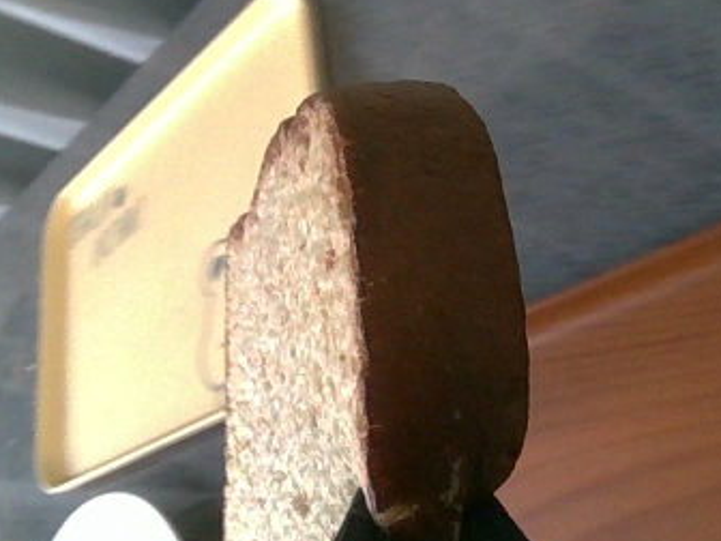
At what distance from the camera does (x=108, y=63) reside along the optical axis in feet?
2.09

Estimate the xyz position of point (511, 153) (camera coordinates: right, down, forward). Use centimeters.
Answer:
(5.7, -4.4, 32.3)

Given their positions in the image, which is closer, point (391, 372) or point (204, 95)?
point (391, 372)

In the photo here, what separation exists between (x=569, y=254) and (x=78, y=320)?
0.39m

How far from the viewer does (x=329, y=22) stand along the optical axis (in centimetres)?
43.4

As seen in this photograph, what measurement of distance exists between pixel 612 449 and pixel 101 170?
0.44 meters

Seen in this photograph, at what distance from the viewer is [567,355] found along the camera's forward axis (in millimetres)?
282

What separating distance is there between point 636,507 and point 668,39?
0.495 feet

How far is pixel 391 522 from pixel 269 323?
5.8cm

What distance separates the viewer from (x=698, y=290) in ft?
0.83

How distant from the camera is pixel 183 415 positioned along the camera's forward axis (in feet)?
1.49

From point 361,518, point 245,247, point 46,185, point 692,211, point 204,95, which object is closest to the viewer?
point 361,518

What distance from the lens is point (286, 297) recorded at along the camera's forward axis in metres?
0.12

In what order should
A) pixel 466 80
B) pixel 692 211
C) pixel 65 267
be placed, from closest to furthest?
1. pixel 692 211
2. pixel 466 80
3. pixel 65 267

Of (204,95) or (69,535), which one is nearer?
(69,535)

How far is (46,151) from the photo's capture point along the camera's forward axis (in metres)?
0.70

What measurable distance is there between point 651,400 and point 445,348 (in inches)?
7.36

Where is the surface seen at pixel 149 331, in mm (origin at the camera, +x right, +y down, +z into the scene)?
(-124, 36, 502)

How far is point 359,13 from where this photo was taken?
418mm

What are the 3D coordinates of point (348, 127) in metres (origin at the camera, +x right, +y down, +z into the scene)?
(-0.001, -0.017, 0.102)

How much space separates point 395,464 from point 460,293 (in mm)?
20

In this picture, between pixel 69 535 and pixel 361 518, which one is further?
pixel 69 535

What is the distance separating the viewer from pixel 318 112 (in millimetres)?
109
